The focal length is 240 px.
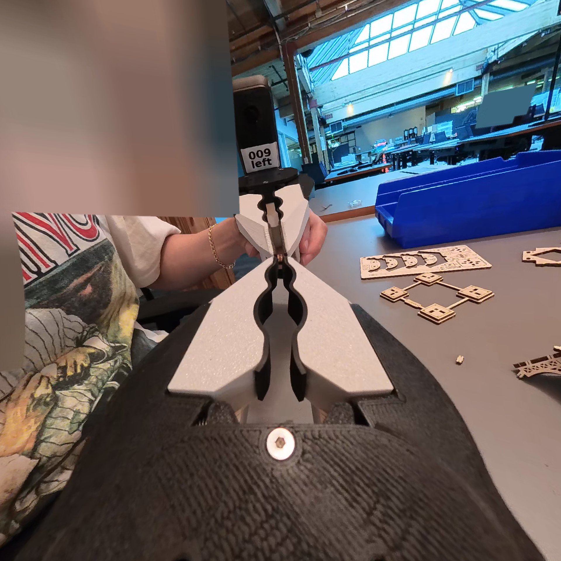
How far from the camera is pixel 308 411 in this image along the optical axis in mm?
188

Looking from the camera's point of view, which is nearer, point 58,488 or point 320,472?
point 320,472

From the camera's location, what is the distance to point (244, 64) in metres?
4.29

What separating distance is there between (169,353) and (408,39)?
760.4 cm

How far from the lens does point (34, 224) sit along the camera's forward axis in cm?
22.2

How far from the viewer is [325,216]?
797mm

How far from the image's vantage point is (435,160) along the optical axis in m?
4.28

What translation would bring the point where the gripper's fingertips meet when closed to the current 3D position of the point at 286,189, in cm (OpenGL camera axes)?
(0.5, 7.0, -6.6)

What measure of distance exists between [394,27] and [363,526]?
7290 mm

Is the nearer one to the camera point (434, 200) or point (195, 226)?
point (434, 200)

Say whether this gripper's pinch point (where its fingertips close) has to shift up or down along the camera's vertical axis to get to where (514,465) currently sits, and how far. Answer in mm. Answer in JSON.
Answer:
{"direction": "down", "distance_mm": 117}

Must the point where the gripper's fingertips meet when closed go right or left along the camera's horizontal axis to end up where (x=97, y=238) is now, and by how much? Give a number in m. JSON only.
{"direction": "left", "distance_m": 0.224}

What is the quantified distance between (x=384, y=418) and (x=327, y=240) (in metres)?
0.57

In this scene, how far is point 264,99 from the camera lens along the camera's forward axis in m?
0.21

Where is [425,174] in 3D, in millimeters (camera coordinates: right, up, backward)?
(338, 247, -548)

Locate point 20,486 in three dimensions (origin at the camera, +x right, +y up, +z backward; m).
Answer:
(-0.196, -0.156, -0.177)

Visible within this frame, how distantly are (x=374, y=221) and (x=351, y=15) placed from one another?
209.52 inches

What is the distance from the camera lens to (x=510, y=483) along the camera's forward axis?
125 millimetres

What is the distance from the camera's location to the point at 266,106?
8.54 inches

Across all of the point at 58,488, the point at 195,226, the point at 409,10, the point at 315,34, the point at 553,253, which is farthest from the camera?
the point at 409,10

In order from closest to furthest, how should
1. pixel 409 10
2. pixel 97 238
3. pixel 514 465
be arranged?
pixel 514 465
pixel 97 238
pixel 409 10

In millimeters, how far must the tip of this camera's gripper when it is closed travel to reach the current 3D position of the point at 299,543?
128

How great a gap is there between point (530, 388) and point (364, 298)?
6.86 inches

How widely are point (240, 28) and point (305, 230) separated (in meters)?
5.55

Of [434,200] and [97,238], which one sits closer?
[97,238]

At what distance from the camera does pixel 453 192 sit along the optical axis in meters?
0.37

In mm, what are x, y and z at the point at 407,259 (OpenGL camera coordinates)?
(209, 34, -386)
